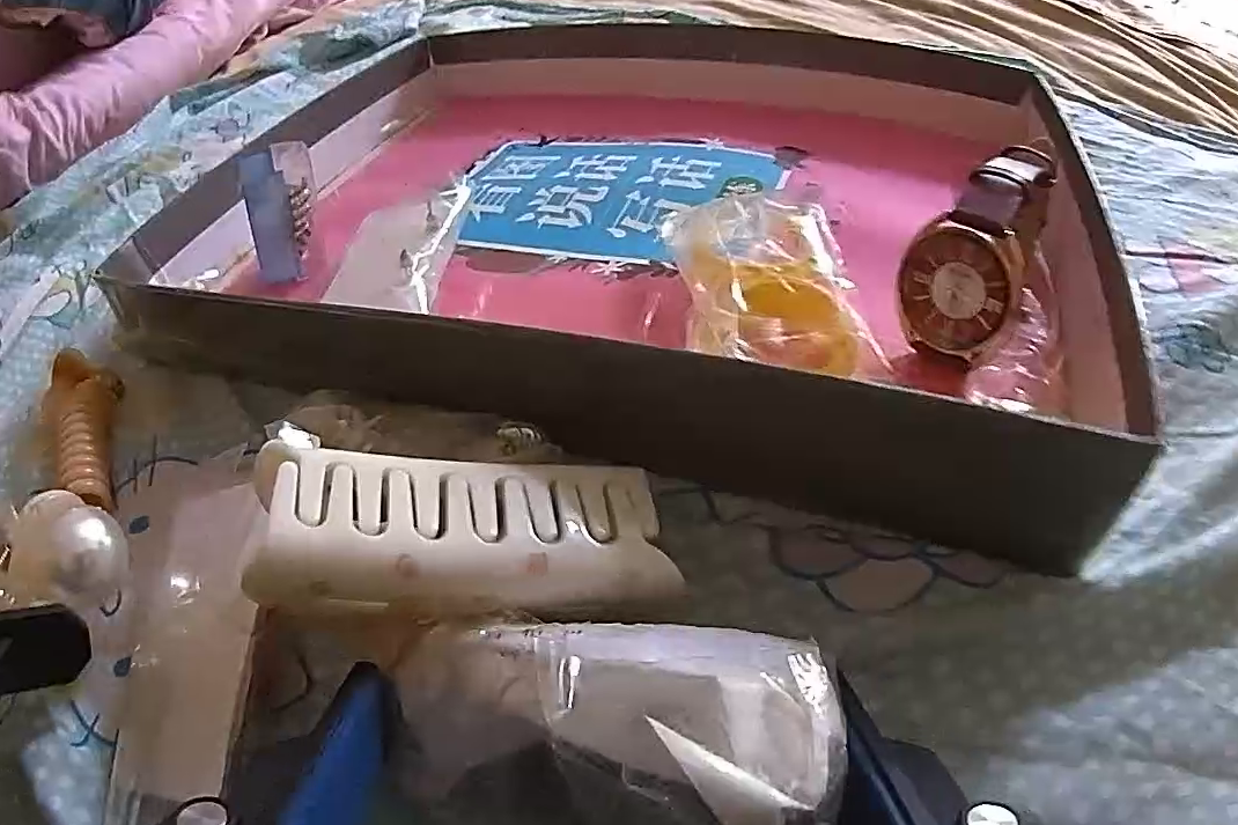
Sanity check: how long is the white comb-like clip really? (in m) Answer: 0.067
Say the depth of the white comb-like clip. (in m) Answer: 0.114
How far from the camera would you say the watch is? (in m) Answer: 0.150
